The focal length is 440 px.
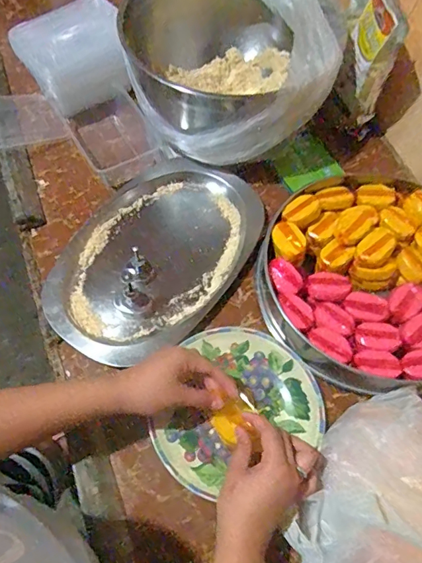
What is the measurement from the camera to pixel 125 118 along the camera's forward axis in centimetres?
74.7

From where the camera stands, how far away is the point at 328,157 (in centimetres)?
72.1

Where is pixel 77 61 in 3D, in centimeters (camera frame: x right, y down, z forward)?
(-20.1, -32.9, 67.3)

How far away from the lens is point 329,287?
56.4cm

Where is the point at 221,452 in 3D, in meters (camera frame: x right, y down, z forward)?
(0.013, 0.200, 0.501)

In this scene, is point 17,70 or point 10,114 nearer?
point 10,114

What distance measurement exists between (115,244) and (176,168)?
155mm

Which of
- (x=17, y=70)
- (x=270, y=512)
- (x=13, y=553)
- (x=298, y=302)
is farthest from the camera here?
(x=17, y=70)

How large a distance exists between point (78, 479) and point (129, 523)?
74mm

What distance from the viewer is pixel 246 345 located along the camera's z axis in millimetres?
558

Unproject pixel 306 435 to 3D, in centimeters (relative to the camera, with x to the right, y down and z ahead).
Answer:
(11.1, 18.1, 51.0)

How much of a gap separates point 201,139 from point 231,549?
0.510 metres

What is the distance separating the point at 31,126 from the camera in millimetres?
703

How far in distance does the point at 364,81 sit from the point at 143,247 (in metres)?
0.386

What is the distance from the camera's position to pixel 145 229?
25.49 inches

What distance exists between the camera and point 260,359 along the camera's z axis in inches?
21.78

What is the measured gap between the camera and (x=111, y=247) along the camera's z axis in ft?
2.056

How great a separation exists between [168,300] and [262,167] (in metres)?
0.259

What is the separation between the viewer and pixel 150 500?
1.562ft

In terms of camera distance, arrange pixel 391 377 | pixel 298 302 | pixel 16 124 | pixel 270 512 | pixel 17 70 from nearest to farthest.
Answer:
pixel 270 512 < pixel 391 377 < pixel 298 302 < pixel 16 124 < pixel 17 70

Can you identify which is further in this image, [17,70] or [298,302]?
[17,70]

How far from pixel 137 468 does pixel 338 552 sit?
226 millimetres
